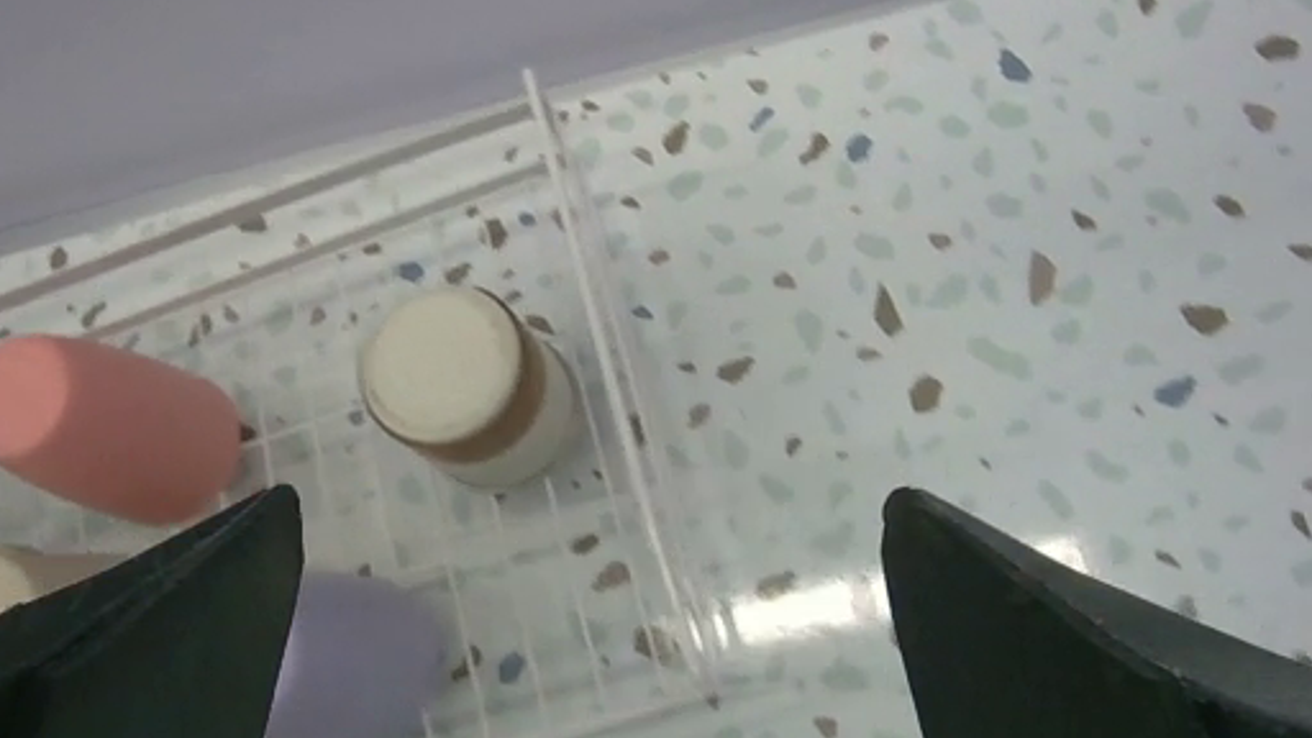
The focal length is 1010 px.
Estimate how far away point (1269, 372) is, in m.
0.453
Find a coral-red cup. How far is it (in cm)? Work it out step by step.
Pixel: (121, 431)
Opposite edges: (77, 500), (126, 352)
Apparent size = √((126 − 77)² + (500 − 352)²) = 156 px
True size ≈ 6.6 cm
Distance from the camera = focal length × true size / apparent size = 1010 × 6.6 / 156 = 42.7 cm
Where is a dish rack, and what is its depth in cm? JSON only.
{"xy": [565, 590], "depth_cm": 48.9}
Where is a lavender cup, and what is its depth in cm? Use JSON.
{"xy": [365, 659], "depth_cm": 38.2}
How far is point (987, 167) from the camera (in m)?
0.505
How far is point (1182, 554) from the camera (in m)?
0.440
